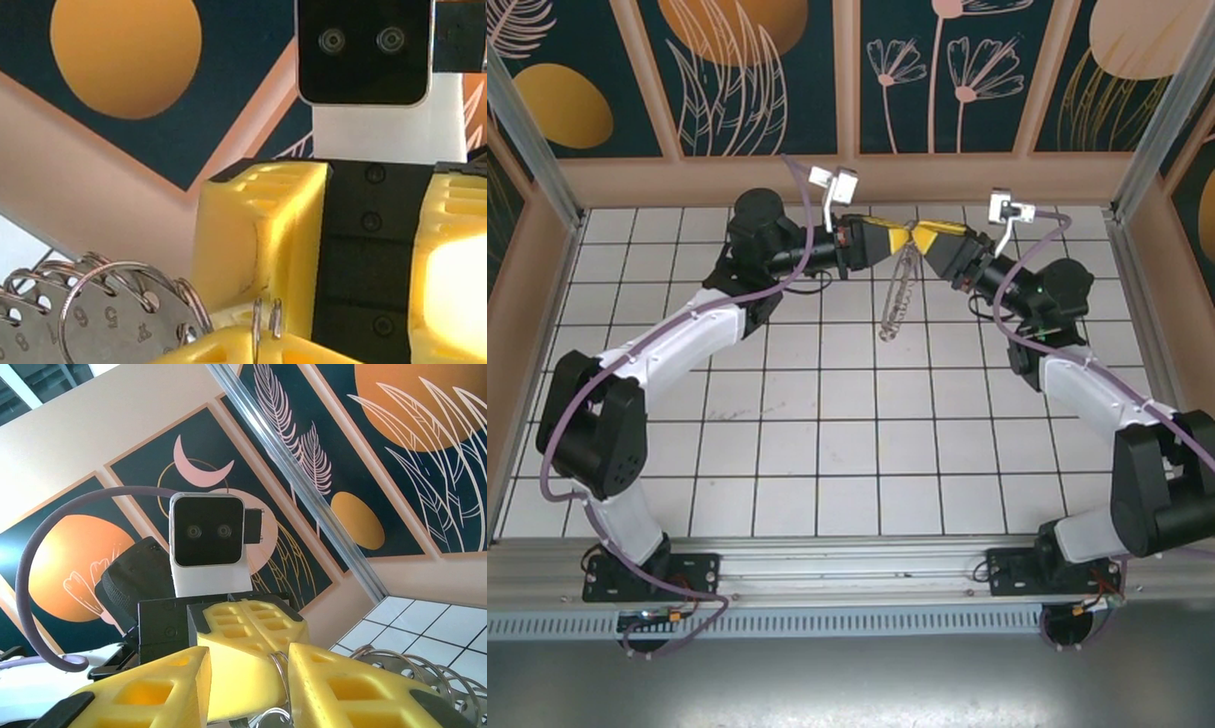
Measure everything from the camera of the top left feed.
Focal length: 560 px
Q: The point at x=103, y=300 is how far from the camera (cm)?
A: 11.9cm
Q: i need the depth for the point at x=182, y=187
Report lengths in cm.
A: 69.1cm
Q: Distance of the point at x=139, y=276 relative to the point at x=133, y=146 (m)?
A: 0.574m
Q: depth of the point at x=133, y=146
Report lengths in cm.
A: 67.6cm
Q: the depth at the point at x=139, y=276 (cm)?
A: 11.7cm
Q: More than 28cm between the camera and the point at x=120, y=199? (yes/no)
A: Yes
